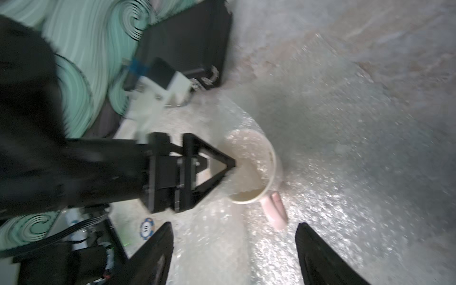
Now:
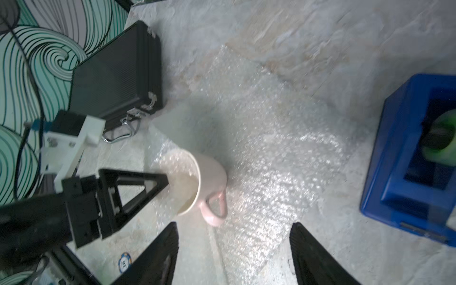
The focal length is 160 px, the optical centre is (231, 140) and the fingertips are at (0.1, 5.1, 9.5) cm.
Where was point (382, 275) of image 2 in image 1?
out of view
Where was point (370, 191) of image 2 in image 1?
out of view
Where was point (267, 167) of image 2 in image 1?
[338, 189]
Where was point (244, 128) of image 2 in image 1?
[312, 129]
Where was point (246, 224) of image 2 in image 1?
[289, 240]
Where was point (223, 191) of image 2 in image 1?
[277, 193]
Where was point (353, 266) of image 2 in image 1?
out of view
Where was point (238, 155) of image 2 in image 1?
[301, 160]
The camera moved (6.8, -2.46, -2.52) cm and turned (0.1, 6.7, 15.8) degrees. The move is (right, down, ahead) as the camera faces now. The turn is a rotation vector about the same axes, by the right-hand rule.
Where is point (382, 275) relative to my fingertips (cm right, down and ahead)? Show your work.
Same point in image 1: out of view, so can't triangulate
Estimated depth ≈ 19.5 cm
Right of the camera ≈ 18.4 cm
Down from the camera ≈ 15.4 cm
Offset = (right, down, depth) - fingertips = (18.4, 15.4, 19.5) - (0.1, 5.1, 9.5) = (18.3, 10.3, 10.0) cm
Between the fingers? no
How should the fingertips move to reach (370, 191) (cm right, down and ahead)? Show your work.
Same point in image 1: out of view, so can't triangulate
Estimated depth ≈ 19.3 cm
Right of the camera ≈ 16.7 cm
Down from the camera ≈ 5.7 cm
Offset = (right, down, depth) - fingertips = (16.7, 5.7, 19.3) - (0.1, 5.1, 9.5) = (16.6, 0.6, 9.8) cm
Between the fingers? no
